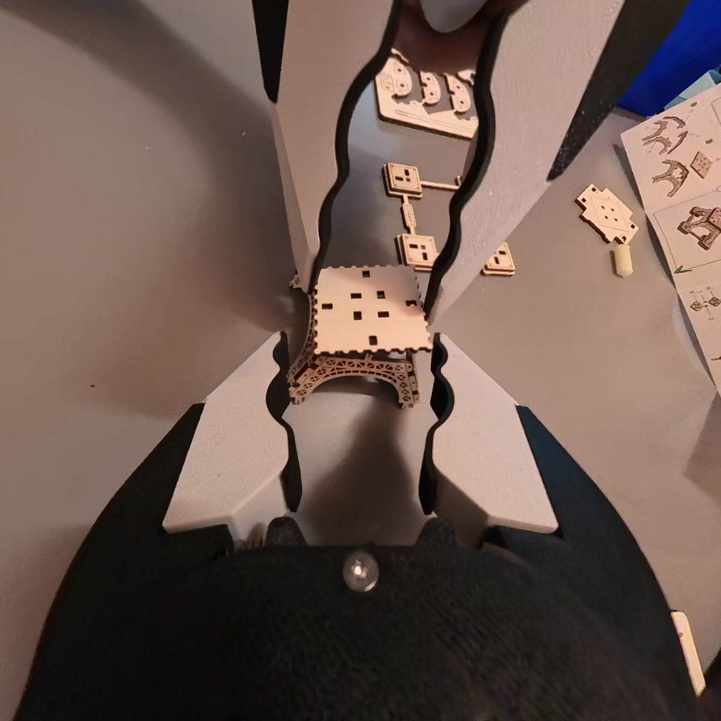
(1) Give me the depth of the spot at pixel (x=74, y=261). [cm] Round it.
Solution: The depth is 14cm.
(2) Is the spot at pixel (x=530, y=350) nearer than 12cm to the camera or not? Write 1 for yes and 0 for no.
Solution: 0
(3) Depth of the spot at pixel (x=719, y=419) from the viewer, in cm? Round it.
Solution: I'd estimate 22cm.
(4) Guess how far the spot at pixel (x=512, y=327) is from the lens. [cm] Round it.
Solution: The depth is 20cm.
